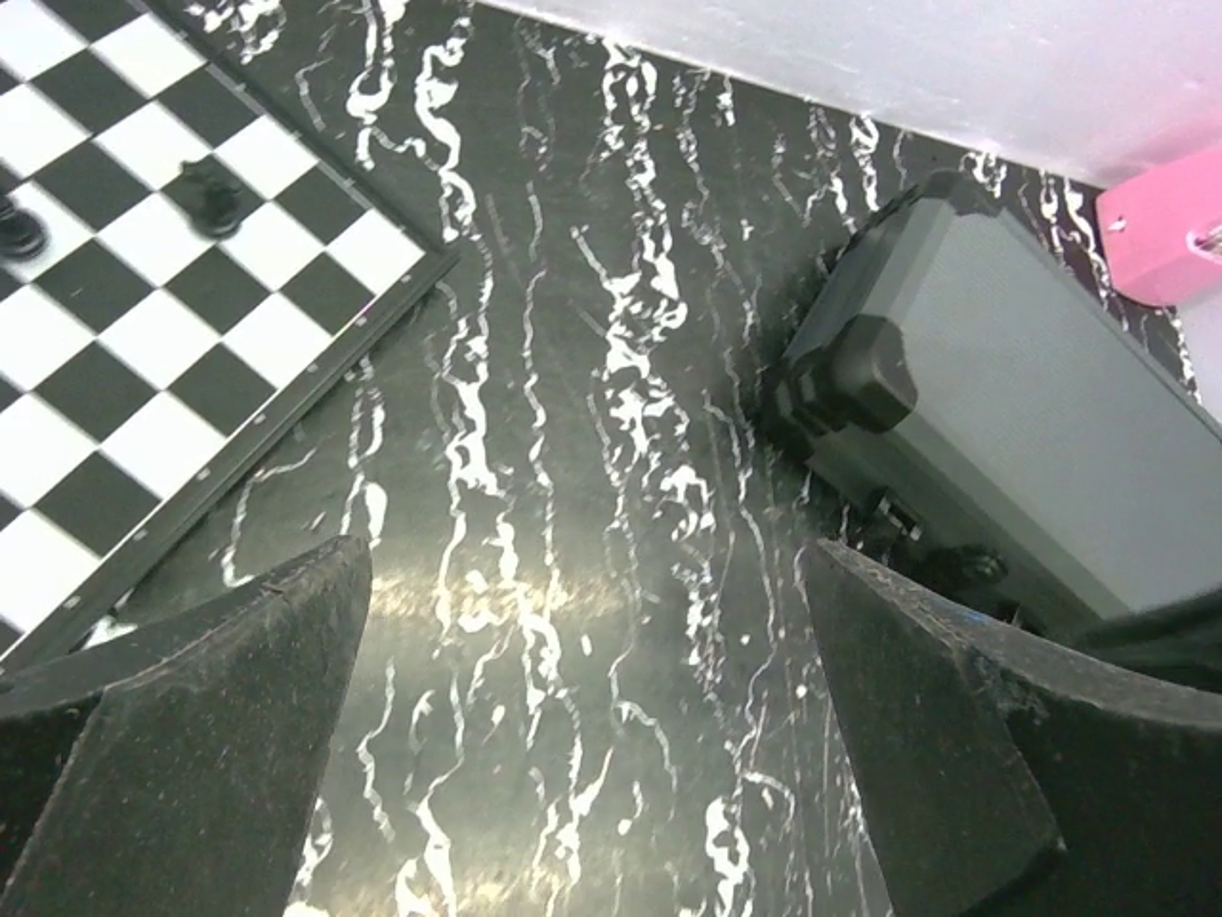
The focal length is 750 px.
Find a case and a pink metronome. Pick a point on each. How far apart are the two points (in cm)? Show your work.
Case: pixel (1028, 463), depth ≈ 43.6 cm
Pink metronome: pixel (1159, 220), depth ≈ 66.6 cm
Gap in the image plane ≈ 33.5 cm
Depth gap = 66.6 − 43.6 = 23.0 cm
Total distance = √(gap in the image plane² + depth gap²) = √(33.5² + 23.0²) = 40.6 cm
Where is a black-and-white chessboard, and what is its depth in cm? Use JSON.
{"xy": [163, 348], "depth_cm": 33.9}
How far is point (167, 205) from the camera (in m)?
0.355
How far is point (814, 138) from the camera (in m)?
0.580
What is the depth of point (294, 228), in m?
0.377
